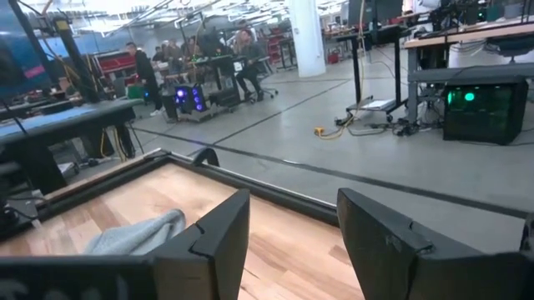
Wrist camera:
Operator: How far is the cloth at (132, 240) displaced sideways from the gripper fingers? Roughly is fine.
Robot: Left by 22cm.
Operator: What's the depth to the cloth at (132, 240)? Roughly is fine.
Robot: 41cm.
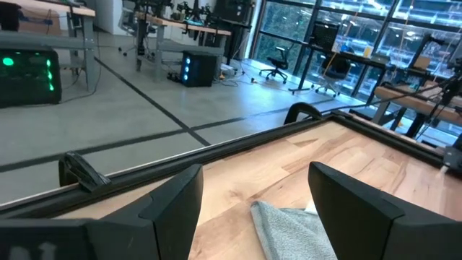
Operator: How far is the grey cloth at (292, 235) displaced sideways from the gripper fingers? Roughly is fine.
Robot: Right by 6cm.
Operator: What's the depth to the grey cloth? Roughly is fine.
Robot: 27cm.
